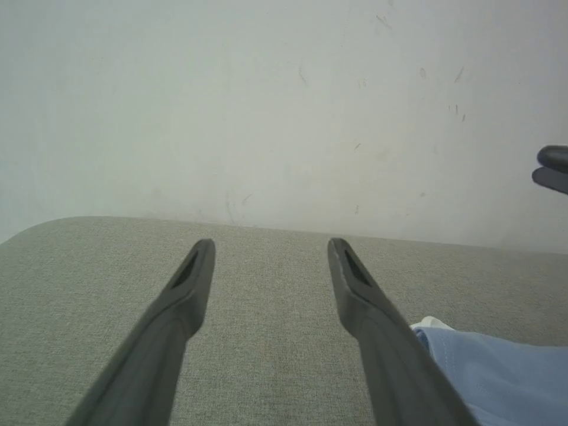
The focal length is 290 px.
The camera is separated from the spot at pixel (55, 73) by 48.0 cm.
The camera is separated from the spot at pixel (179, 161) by 55.5 cm.
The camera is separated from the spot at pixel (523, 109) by 50.7 cm.
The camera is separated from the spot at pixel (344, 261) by 9.2 cm.
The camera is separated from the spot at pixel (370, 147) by 53.9 cm.
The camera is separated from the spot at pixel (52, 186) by 58.1 cm.
